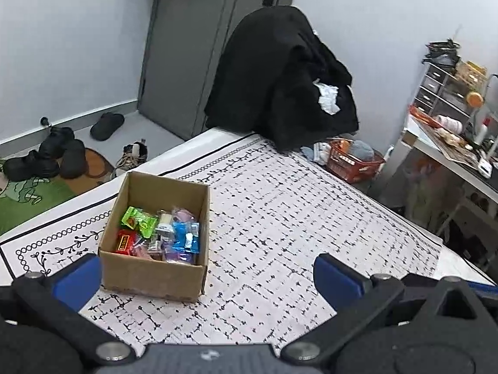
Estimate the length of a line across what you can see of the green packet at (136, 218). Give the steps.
Actual size: about 5.8 cm
Edges: (125, 212), (154, 229)
Size in pixels = sqrt((154 - 125)^2 + (229 - 212)^2) = 34 px
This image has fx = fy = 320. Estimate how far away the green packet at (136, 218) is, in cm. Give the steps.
Depth = focal length * actual size / size in pixels = 320 * 5.8 / 34 = 54.6 cm
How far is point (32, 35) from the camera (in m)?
1.133
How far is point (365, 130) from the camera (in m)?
1.165
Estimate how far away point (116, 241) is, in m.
0.514
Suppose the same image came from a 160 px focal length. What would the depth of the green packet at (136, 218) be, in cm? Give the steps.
Depth = focal length * actual size / size in pixels = 160 * 5.8 / 34 = 27.3 cm
